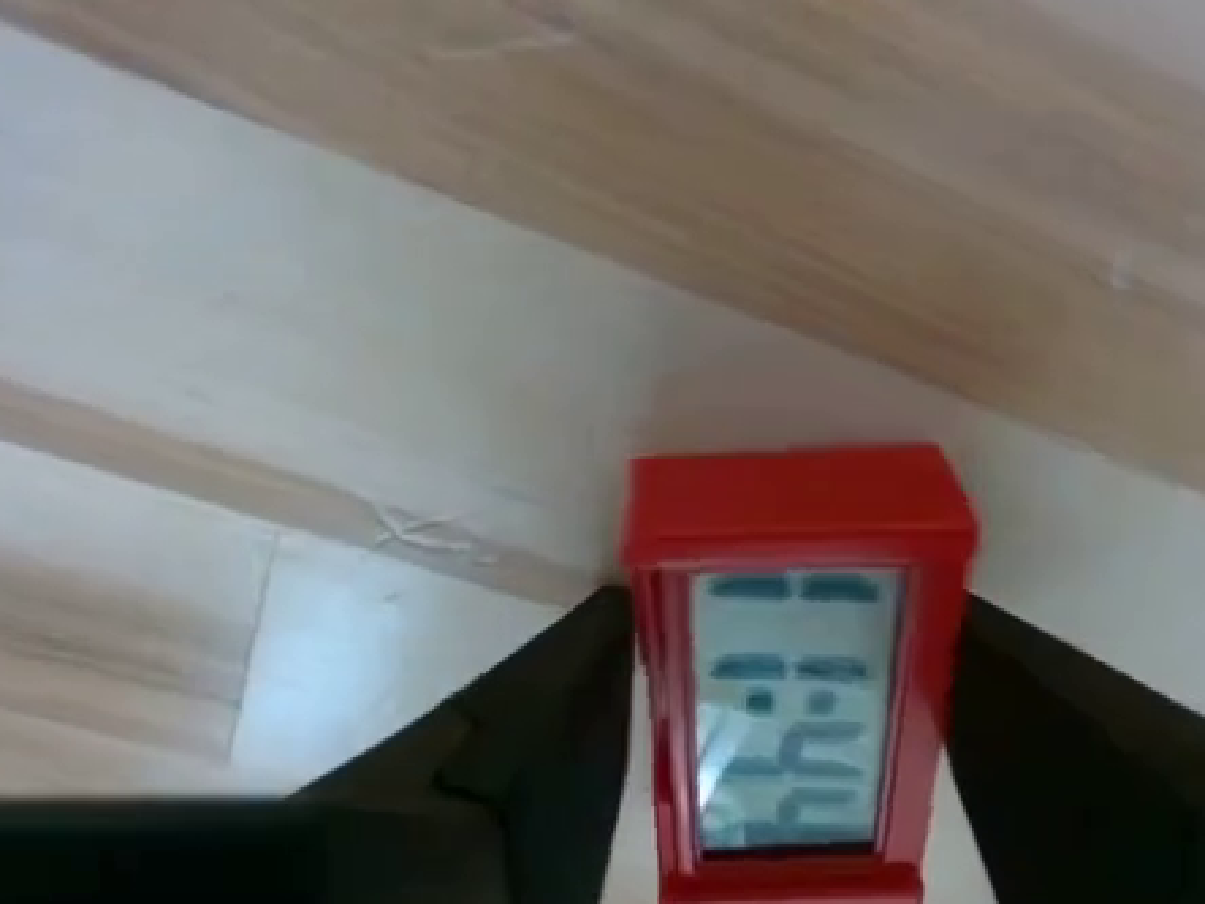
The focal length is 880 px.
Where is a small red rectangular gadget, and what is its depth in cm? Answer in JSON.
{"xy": [793, 549], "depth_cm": 7.2}
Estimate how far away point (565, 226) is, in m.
0.075
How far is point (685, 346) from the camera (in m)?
0.081
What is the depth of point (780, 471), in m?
0.082
